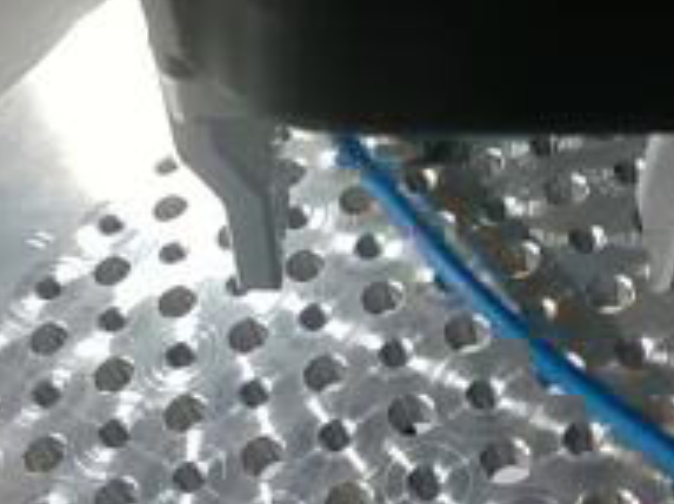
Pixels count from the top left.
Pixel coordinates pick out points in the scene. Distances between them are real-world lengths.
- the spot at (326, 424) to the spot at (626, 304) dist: 6.1cm.
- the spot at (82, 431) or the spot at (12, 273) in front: The spot at (82, 431).
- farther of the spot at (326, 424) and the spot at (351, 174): The spot at (351, 174).
